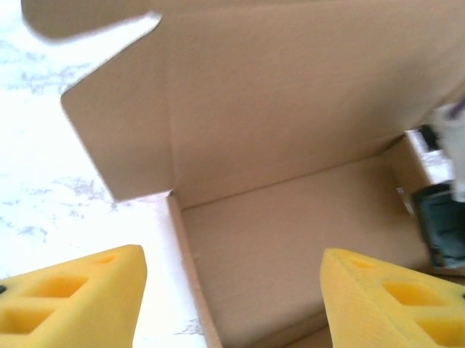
Is the arm lined up on the box at (260, 110), give or take 1 cm?
Answer: no
The box at (260, 110) — how far ahead of the fingertips along the approach axis?
Answer: about 10.1 cm
Shift the hand to face the lid at (245, 94): how much over and up or down?
Answer: 0.5 cm right, 3.4 cm up
How far in front of the end effector tip, along its axis, is the lid at (245, 94)?
Answer: about 8.7 cm
